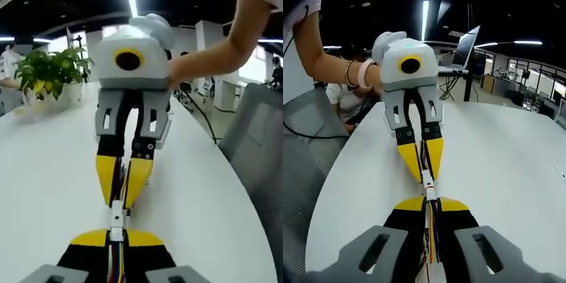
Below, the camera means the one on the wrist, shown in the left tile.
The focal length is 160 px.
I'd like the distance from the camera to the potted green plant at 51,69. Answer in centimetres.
53.6
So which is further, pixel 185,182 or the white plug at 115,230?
pixel 185,182
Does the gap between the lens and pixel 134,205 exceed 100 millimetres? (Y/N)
Y
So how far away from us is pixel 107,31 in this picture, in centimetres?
463.6
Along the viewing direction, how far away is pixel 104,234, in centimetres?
9.2
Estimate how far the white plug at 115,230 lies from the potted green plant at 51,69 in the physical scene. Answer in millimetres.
677
